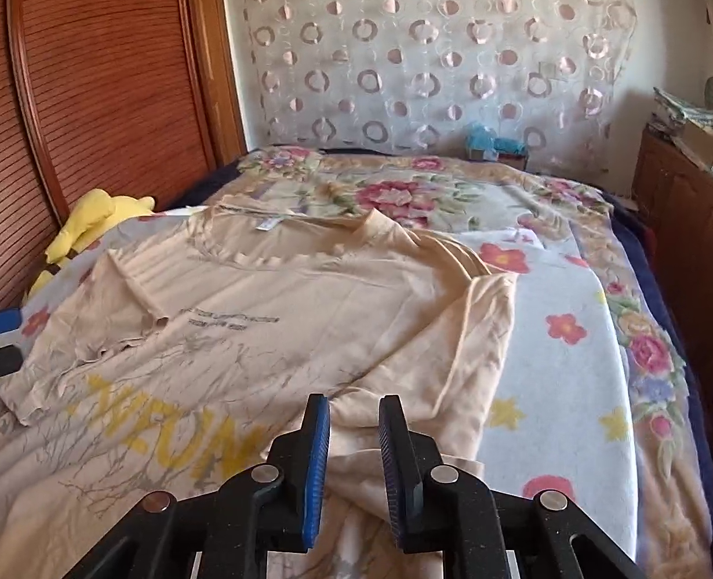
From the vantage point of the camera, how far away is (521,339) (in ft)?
0.778

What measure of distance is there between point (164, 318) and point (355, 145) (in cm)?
197.2

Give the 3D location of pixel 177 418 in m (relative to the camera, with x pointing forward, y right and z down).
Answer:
(0.206, -0.119, 0.083)

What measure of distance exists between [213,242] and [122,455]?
0.263m

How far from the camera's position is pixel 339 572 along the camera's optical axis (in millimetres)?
128

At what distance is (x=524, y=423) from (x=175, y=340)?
26.2cm

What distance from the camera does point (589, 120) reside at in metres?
1.459

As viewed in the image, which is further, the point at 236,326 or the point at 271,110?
the point at 271,110

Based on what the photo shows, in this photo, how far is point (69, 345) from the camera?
26.7 centimetres

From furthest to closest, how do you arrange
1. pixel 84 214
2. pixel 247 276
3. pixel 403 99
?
pixel 403 99 > pixel 84 214 > pixel 247 276

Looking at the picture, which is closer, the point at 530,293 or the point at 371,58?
the point at 530,293

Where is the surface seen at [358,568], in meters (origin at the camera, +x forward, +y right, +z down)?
(0.129, 0.001, 0.127)

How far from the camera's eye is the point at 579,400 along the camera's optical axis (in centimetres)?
19.3

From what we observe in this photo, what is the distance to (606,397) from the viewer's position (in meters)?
0.191

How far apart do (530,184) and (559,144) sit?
31.46 inches

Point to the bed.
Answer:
(559, 386)

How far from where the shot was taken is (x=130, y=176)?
3.109ft

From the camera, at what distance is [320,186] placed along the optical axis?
1172 mm
